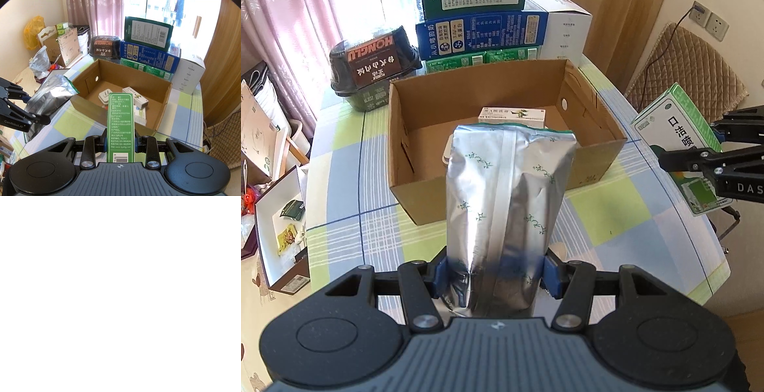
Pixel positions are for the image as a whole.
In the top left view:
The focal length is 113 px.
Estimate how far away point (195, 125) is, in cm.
39.4
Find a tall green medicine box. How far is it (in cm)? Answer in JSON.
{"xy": [120, 120], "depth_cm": 11.0}
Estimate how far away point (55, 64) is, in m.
1.001
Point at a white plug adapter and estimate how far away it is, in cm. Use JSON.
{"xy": [104, 97], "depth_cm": 44.7}
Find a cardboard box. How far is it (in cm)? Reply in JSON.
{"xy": [164, 108], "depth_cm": 29.7}
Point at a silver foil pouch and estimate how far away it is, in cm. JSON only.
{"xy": [49, 99], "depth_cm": 16.8}
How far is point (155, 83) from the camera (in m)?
0.405
